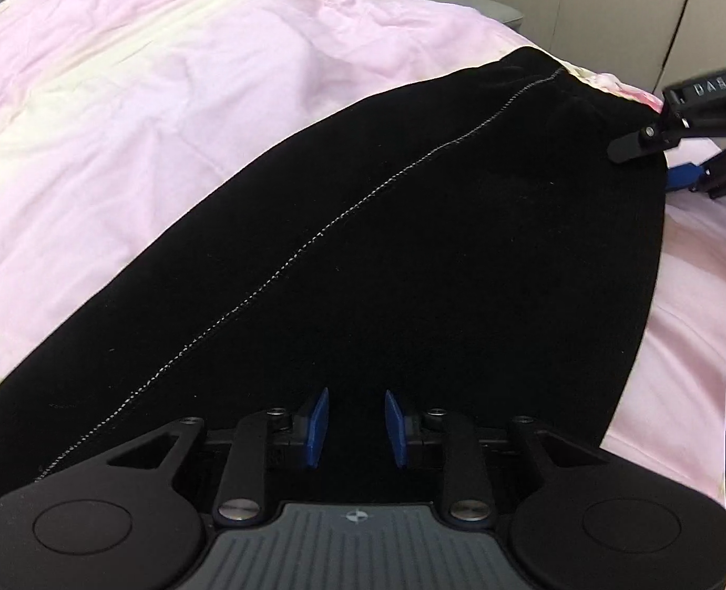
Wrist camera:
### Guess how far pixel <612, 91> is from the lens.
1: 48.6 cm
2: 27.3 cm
2

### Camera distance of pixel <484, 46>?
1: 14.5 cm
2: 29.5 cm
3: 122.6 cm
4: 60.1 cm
2

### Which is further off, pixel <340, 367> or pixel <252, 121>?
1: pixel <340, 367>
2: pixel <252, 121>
2

